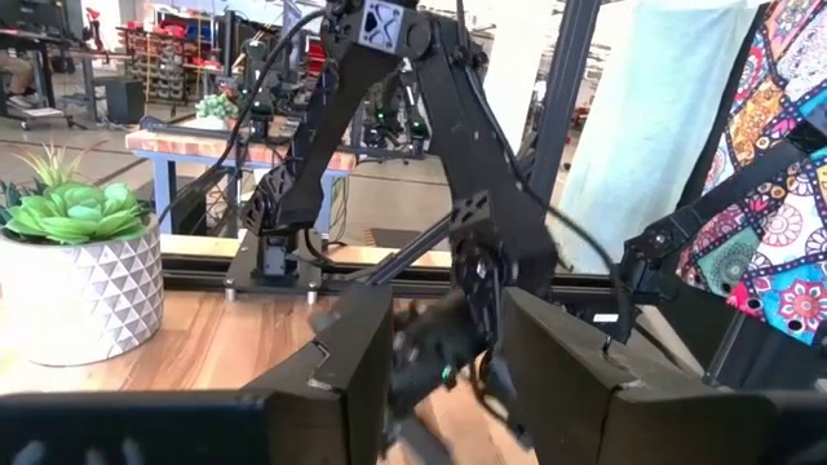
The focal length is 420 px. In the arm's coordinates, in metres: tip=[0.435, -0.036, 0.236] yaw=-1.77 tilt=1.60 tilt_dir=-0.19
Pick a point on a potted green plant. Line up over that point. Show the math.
Potted green plant: pixel (71, 258)
Going straight down, the gripper lands: below the picture
Error right in the picture ≈ -0.308 m
Error up in the picture ≈ 0.246 m
Picture right, in the arm's axes = (cos(yaw), sin(yaw)) = (cos(-1.77), sin(-1.77)) = (-0.198, -0.980)
Picture up, in the arm's axes = (-sin(yaw), cos(yaw)) = (0.980, -0.198)
Move = error right × picture right + error up × picture up = -0.308 × (-0.198, -0.980) + 0.246 × (0.980, -0.198) = (0.302, 0.253) m
New position = tip + move = (0.435, -0.036) + (0.302, 0.253) = (0.737, 0.217) m
Length of the move = √(0.302² + 0.253²) = 0.394 m
Lined up before the move (within 0.02 m)? 0.394 ≥ 0.02, so no
